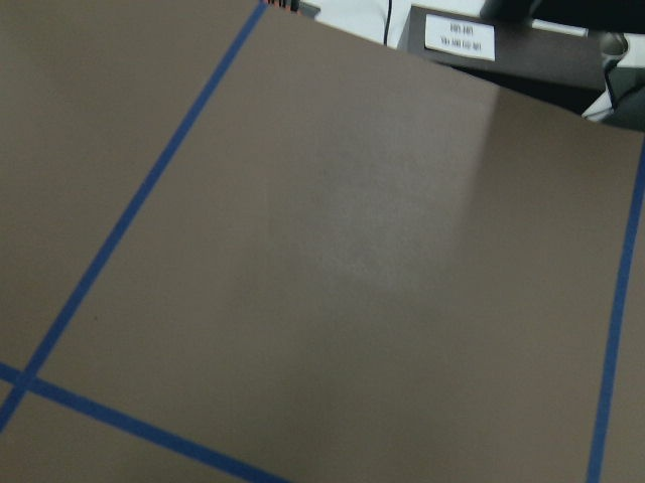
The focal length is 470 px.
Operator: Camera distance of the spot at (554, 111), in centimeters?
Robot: Maybe 44.7 cm.
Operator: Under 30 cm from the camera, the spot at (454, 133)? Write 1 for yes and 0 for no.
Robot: 0
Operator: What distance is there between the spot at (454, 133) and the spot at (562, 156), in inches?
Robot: 4.1 in or so.
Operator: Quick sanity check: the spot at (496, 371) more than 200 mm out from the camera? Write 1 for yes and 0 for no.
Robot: 1
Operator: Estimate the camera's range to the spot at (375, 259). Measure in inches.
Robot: Around 14.9 in.
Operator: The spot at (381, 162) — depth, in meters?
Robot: Somewhere near 0.411 m.
